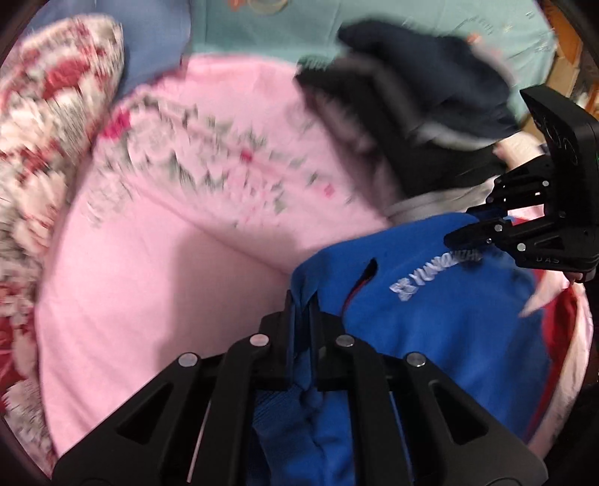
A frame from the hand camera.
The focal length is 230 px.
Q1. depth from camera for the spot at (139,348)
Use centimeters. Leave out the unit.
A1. 11.8

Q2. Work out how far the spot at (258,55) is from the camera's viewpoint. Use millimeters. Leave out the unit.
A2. 345

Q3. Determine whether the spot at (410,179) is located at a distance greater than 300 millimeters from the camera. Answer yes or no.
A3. No.

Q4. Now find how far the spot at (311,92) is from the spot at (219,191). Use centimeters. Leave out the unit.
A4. 19.0

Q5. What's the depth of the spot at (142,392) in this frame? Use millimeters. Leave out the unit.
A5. 46

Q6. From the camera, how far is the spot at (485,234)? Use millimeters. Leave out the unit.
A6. 134

